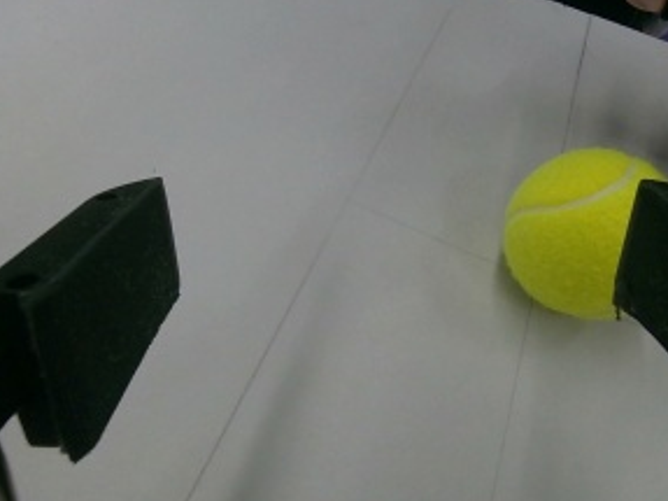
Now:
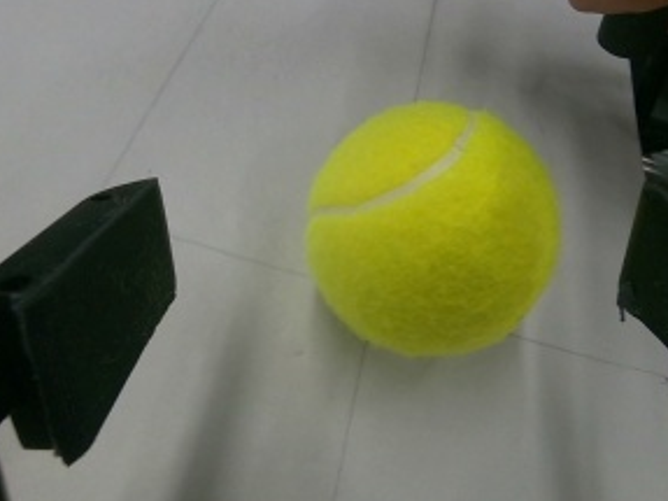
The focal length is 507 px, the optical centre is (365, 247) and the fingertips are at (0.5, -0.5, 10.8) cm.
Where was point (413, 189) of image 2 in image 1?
[596, 198]
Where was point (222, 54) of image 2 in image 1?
[426, 105]
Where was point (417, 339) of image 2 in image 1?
[571, 304]
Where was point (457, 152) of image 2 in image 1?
[626, 179]
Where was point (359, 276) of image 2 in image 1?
[554, 251]
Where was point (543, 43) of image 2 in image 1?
out of view
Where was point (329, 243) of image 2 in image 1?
[533, 228]
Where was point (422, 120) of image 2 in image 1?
[600, 158]
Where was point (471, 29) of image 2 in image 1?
[610, 102]
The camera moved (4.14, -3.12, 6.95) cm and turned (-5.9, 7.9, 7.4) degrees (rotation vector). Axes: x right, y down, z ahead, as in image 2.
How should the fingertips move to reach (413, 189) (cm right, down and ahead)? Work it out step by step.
Same point in image 1: (596, 198)
Lens distortion: small
Corrected for the turn = (596, 198) rotated by (5.9, -7.9, -7.4) degrees = (508, 124)
Disparity in x = 508 − 413 = 95 px
Pixels from centre = 508 − 365 = 143 px
Depth = (focal length × move right − pixels from centre × move ahead) ÷ disparity = (507 × 4.14 − 143 × 6.95) ÷ 95 = (2098.98 − 993.85) ÷ 95 = 1105.13 ÷ 95 = 11.6 cm
Right of the camera = (x − centre x) × depth ÷ focal length = (413 − 365) × 11.6 ÷ 507 = 1.1 cm
Down from the camera = (y − centre y) × depth ÷ focal length = (189 − 247) × 11.6 ÷ 507 = -1.3 cm
Offset = (right, down, depth) − fingertips = (1.1, -1.3, 11.6) − (0.5, -0.5, 10.8) = (0.6, -0.8, 0.8) cm
Between the fingers? maybe
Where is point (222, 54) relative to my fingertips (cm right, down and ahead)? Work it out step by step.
Same point in image 1: (426, 105)
Lens distortion: small
Corrected for the turn = (426, 105) rotated by (5.9, -7.9, -7.4) degrees = (334, 45)
Disparity in x = 334 − 222 = 112 px
Pixels from centre = 334 − 365 = -31 px
Depth = (focal length × move right − pixels from centre × move ahead) ÷ disparity = (507 × 4.14 − (-31) × 6.95) ÷ 112 = (2098.98 − (-215.45)) ÷ 112 = 2314.43 ÷ 112 = 20.7 cm
Right of the camera = (x − centre x) × depth ÷ focal length = (222 − 365) × 20.7 ÷ 507 = -5.8 cm
Down from the camera = (y − centre y) × depth ÷ focal length = (54 − 247) × 20.7 ÷ 507 = -7.9 cm
Offset = (right, down, depth) − fingertips = (-5.8, -7.9, 20.7) − (0.5, -0.5, 10.8) = (-6.3, -7.4, 9.9) cm
Between the fingers? no
